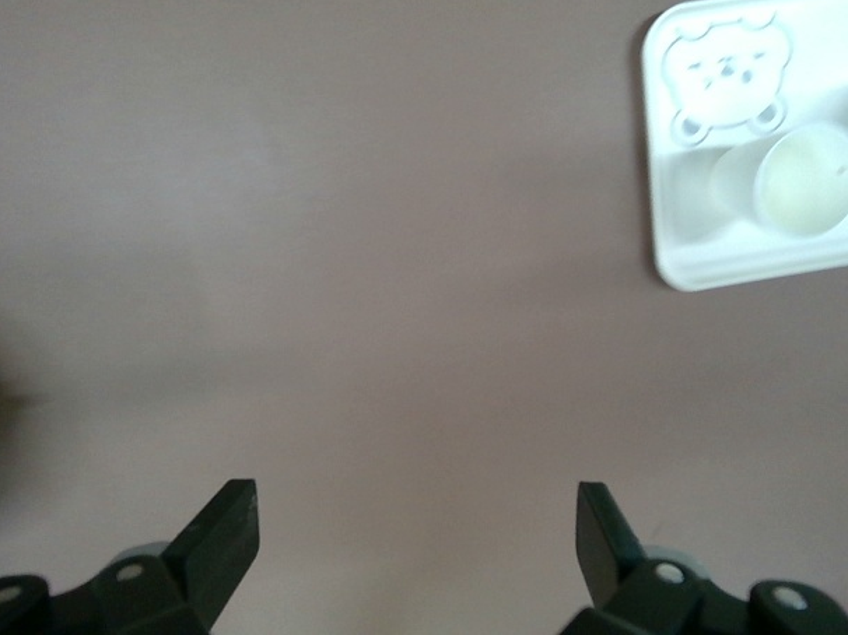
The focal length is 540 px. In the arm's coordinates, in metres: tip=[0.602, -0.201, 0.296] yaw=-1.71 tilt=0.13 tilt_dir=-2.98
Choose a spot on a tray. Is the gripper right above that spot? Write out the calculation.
Tray: at (677, 209)
Spot straight below the gripper: (423, 302)
Error right in the image ≈ 0.212 m
Error up in the image ≈ 0.073 m
Image right, in the arm's axes = (cos(yaw), sin(yaw)) = (cos(-1.71), sin(-1.71)) = (-0.139, -0.990)
Image up, in the arm's axes = (-sin(yaw), cos(yaw)) = (0.990, -0.139)
Move = error right × image right + error up × image up = 0.212 × (-0.139, -0.990) + 0.073 × (0.990, -0.139) = (0.043, -0.220) m
New position = tip + move = (0.602, -0.201) + (0.043, -0.220) = (0.645, -0.421) m
Distance to move = √(0.043² + (-0.220)²) = 0.224 m
Lined up (within 0.02 m)? 0.224 ≥ 0.02, so no
